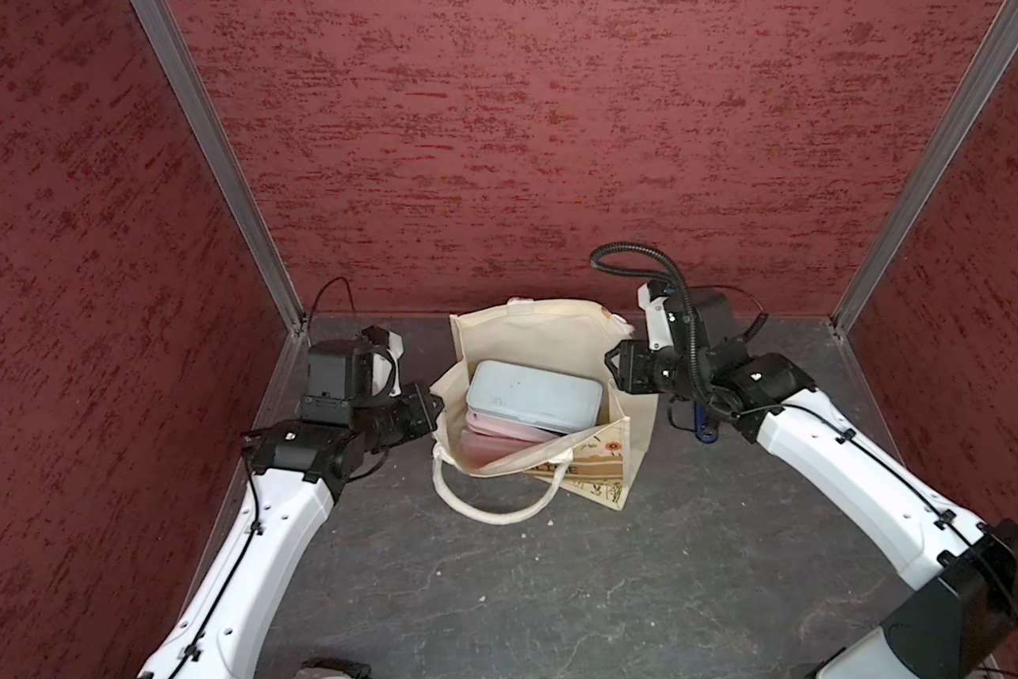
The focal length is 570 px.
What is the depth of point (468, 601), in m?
0.858
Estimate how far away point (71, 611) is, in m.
0.682
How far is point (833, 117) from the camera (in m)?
0.924
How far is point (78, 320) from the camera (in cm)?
69.1
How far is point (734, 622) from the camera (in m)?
0.844
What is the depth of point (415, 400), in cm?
67.9
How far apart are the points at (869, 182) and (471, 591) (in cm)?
97.4
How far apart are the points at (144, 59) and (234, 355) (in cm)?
47.0
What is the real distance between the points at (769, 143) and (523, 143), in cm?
40.9
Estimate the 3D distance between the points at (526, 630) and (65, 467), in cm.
61.8
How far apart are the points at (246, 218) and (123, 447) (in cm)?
47.3
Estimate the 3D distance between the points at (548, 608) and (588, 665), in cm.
9.7
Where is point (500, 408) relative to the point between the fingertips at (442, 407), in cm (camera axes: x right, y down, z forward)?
7.3, 0.8, 9.8
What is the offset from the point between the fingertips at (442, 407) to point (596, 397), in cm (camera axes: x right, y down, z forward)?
22.0, -1.0, 9.7
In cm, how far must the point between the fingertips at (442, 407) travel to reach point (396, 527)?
27.6
